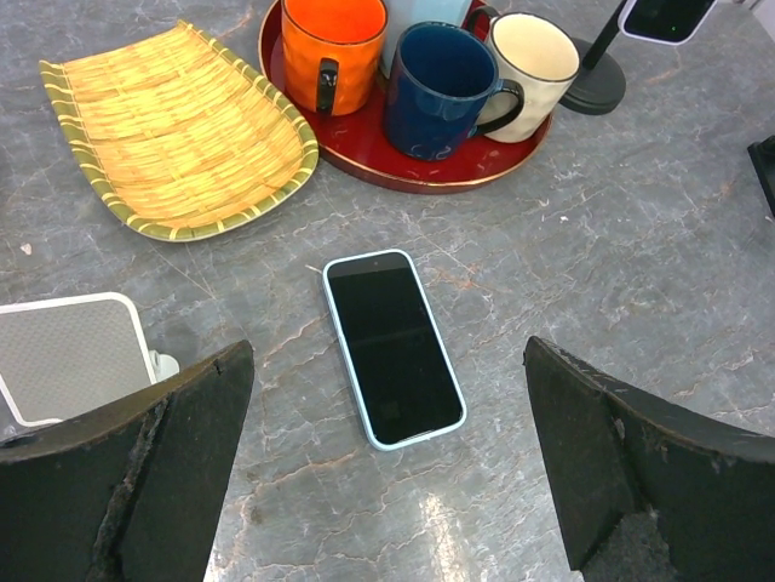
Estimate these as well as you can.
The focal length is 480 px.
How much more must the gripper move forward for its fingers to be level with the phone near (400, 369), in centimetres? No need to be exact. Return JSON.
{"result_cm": 10}
